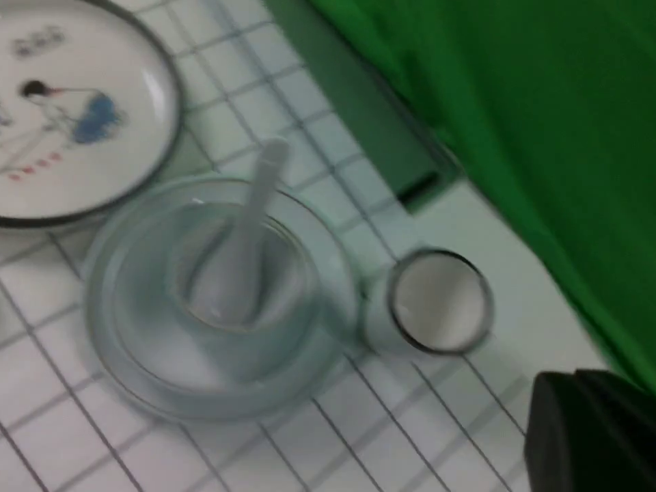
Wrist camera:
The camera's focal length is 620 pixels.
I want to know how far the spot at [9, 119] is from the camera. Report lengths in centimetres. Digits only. 41.1
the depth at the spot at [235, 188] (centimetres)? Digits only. 43.6
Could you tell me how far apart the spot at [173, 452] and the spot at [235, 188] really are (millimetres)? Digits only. 178
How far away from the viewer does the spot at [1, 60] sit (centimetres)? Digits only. 42.3
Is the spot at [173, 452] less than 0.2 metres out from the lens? Nope
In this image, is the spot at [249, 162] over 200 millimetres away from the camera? Yep
